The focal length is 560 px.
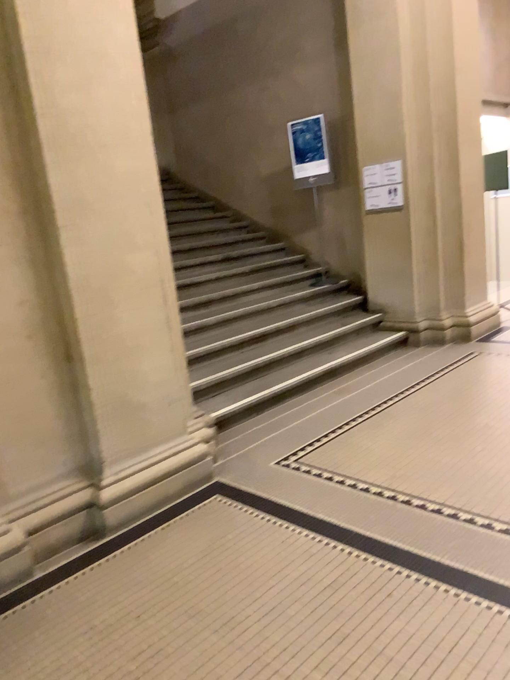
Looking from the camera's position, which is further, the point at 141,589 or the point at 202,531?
the point at 202,531

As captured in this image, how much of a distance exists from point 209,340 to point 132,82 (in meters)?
2.49

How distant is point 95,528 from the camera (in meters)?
2.83

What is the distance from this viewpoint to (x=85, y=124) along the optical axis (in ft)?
8.79

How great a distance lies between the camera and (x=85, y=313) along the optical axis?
2.75 metres

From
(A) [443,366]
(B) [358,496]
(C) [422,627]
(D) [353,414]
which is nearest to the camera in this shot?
(C) [422,627]

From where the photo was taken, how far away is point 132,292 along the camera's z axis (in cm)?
293

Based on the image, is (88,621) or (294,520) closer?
(88,621)

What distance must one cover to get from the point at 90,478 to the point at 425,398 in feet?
8.24

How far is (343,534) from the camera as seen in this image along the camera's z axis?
258 cm

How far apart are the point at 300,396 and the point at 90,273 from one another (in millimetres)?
2293

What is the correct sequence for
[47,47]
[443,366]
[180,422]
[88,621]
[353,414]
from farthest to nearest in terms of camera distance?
[443,366]
[353,414]
[180,422]
[47,47]
[88,621]

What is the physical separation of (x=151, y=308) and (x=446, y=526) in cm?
180

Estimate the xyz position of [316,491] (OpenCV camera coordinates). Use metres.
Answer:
(0.32, 0.82, 3.01)

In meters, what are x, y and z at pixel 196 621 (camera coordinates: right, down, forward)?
(-0.22, 1.07, 2.13)

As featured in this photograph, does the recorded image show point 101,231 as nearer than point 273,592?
No

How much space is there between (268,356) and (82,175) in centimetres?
255

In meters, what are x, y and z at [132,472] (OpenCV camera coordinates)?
(-0.65, 0.71, 2.95)

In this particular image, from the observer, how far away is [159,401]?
311cm

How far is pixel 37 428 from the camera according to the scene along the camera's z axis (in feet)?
8.87

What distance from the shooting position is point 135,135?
9.46 feet

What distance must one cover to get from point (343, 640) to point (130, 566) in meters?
1.05

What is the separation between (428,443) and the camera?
342 centimetres
